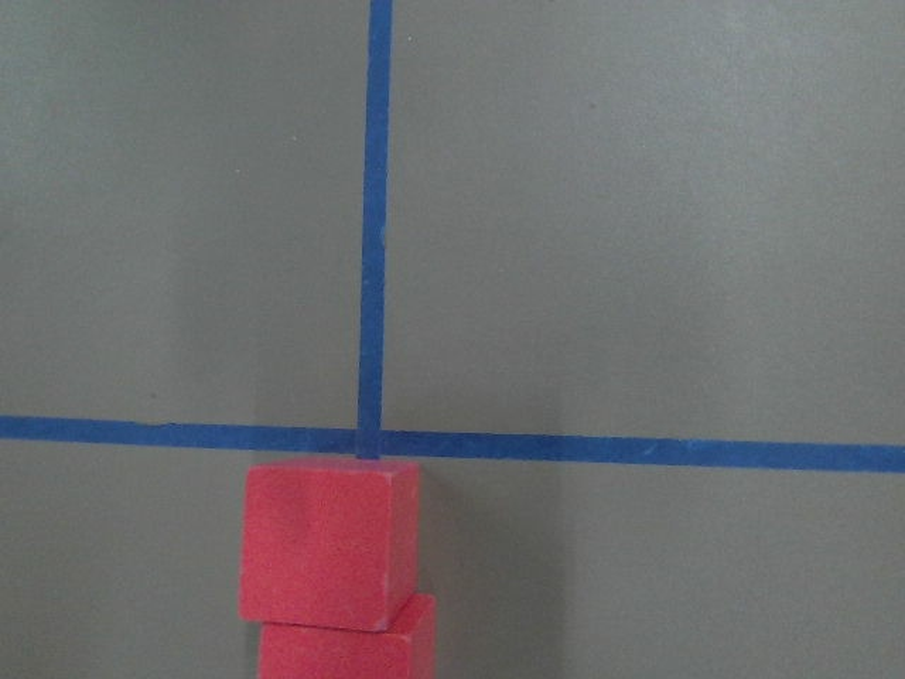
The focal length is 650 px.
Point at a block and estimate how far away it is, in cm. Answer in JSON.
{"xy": [331, 522], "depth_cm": 21.4}
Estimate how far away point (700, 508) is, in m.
0.244
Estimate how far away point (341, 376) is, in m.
0.269
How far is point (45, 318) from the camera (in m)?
0.291
